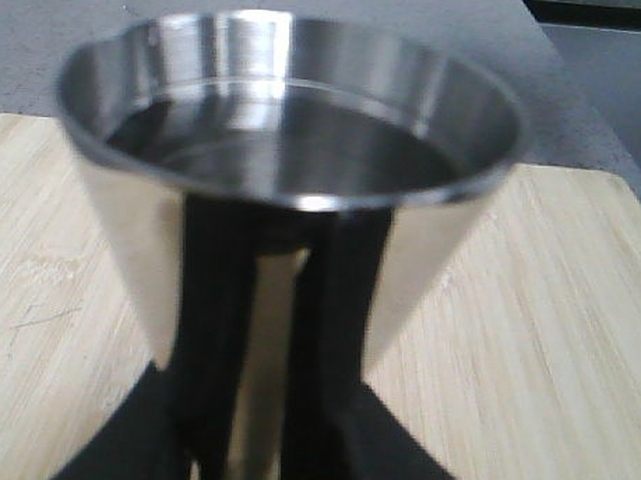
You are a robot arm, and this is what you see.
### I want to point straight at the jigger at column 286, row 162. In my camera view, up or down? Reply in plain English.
Camera frame says up.

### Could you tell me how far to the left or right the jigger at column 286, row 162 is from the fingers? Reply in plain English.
Probably 0.5 cm to the right.

